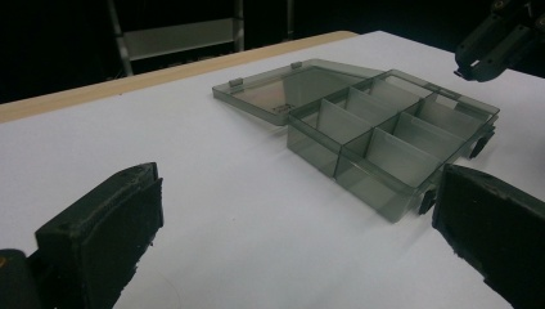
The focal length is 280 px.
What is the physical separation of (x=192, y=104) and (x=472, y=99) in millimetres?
330

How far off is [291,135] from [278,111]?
0.221 ft

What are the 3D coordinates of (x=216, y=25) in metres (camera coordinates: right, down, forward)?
(-0.209, -0.494, 1.064)

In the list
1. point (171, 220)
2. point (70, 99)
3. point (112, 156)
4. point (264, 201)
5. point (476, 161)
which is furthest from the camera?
point (70, 99)

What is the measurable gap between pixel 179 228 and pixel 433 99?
12.28 inches

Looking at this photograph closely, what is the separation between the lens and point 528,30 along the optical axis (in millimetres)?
192

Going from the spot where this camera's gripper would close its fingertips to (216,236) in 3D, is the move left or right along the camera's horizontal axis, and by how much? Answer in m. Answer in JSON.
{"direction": "left", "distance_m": 0.050}

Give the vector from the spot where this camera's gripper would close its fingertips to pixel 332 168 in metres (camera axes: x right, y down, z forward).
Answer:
(0.044, 0.006, 0.137)

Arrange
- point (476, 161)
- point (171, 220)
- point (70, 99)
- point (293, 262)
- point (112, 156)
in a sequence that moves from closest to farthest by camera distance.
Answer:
point (293, 262) < point (171, 220) < point (112, 156) < point (476, 161) < point (70, 99)

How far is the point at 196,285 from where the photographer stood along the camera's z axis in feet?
0.568

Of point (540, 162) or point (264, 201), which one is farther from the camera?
point (540, 162)

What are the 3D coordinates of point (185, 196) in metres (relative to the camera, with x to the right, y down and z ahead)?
(-0.070, 0.035, 0.229)

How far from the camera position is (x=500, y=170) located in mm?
278

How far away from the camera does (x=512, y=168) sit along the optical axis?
0.283m

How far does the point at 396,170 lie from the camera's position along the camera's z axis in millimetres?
250

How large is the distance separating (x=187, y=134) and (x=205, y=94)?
9.2 centimetres

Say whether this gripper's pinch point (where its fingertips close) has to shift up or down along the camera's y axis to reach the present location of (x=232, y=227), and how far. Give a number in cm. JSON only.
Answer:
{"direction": "down", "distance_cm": 4.8}

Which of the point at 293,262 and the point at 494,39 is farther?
the point at 494,39

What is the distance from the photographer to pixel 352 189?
0.784ft

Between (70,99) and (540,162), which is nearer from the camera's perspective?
(540,162)

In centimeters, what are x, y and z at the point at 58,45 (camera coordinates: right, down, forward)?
(-74.9, -38.1, 97.1)

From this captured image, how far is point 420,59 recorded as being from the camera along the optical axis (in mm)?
523

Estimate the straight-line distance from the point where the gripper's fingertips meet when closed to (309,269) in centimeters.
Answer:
10.2

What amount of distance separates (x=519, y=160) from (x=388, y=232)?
20.1cm

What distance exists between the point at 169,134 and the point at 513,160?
36.7 centimetres

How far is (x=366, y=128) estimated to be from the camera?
25.9 cm

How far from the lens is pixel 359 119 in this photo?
262 millimetres
